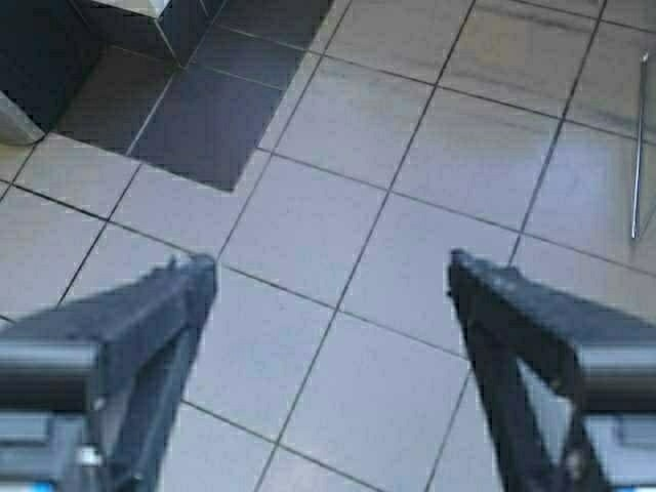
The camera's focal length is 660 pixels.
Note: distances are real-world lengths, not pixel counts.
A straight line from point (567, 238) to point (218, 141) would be 78 cm long.
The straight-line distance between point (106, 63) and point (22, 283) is 57 cm.
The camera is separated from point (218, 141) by 149 cm.
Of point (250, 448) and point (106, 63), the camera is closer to point (250, 448).
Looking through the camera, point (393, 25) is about 154 cm away.
